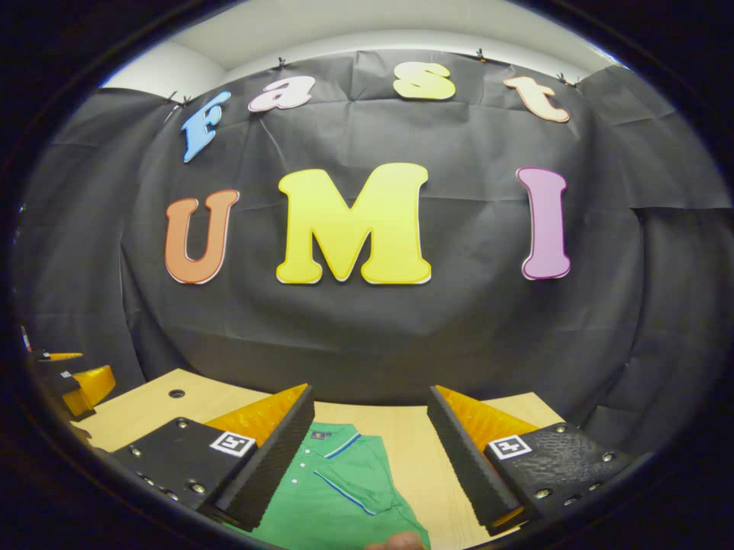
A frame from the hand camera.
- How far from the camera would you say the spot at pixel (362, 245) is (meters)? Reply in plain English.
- Along the camera's viewing axis, the spot at pixel (362, 245) is 0.538 meters out.
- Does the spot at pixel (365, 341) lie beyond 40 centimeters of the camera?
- Yes.
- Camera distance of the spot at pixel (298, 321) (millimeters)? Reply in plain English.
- The distance from the camera to the spot at pixel (298, 321) is 549 millimeters.
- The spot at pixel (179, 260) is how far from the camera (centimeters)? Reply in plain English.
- The spot at pixel (179, 260) appears at a camera distance of 59.1 centimeters.
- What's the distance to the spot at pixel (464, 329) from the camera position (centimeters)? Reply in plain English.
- Seen from the camera, the spot at pixel (464, 329) lies at a depth of 51.8 centimeters.
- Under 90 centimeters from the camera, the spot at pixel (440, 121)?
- Yes.
